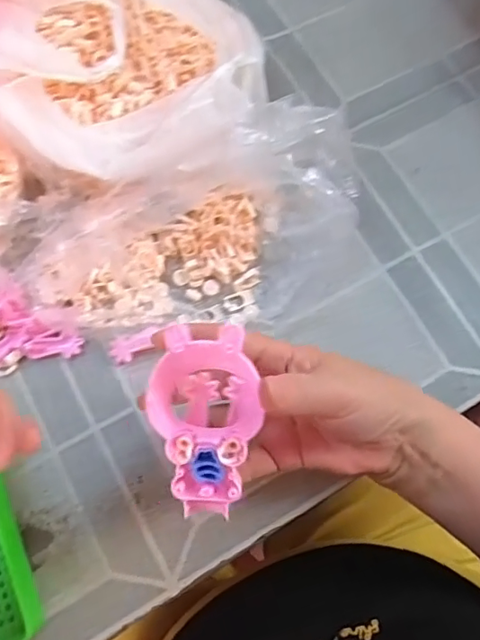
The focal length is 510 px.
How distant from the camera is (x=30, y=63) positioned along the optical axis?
345mm

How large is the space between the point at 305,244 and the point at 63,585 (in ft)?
0.943

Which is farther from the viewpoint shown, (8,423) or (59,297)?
(59,297)

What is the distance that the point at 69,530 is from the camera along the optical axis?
1.115ft

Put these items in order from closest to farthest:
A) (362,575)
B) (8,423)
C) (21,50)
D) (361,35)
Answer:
(8,423) → (21,50) → (362,575) → (361,35)

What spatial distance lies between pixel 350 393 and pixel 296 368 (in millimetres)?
35

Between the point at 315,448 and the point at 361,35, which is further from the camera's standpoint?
the point at 361,35

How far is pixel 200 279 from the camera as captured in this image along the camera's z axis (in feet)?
1.274

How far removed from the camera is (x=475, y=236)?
408mm

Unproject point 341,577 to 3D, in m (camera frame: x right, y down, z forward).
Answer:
(0.077, 0.195, 0.387)

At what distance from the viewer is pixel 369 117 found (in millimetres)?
448

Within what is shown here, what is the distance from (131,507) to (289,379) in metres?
0.160

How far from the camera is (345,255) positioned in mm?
398

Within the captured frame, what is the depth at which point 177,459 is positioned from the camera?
269 millimetres

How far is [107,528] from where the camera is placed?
342mm

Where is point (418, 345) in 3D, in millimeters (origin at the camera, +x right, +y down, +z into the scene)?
(136, 19, 388)

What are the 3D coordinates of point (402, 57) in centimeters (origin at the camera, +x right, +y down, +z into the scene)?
(14.8, -24.0, 46.5)

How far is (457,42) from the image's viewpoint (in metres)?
0.465

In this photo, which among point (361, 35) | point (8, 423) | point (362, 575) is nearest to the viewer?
point (8, 423)

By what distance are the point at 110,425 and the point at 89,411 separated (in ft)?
0.061

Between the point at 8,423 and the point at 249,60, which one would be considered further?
the point at 249,60

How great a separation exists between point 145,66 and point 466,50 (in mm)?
292

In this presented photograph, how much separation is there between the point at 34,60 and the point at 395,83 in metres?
0.300
